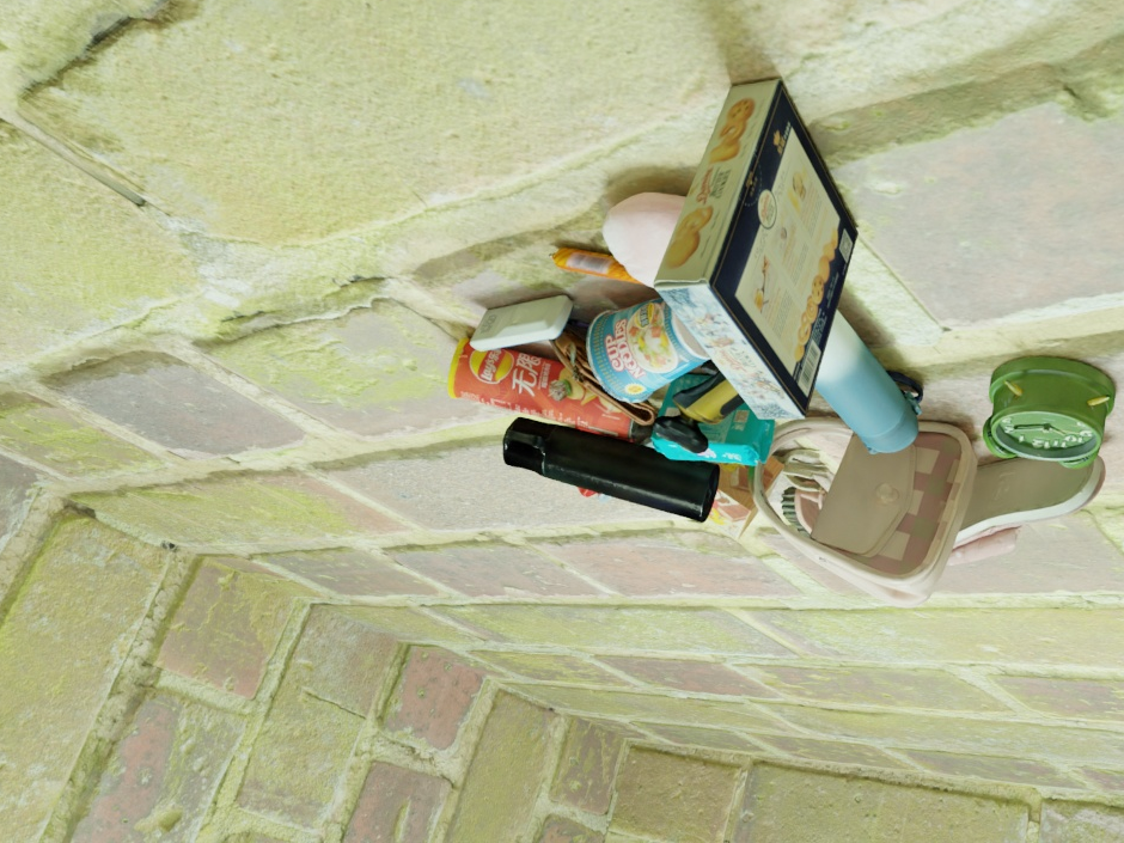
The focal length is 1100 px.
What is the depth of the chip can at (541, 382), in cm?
124.6
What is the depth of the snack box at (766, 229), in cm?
81.1
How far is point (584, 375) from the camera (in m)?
1.123
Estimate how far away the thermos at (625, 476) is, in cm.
123.7
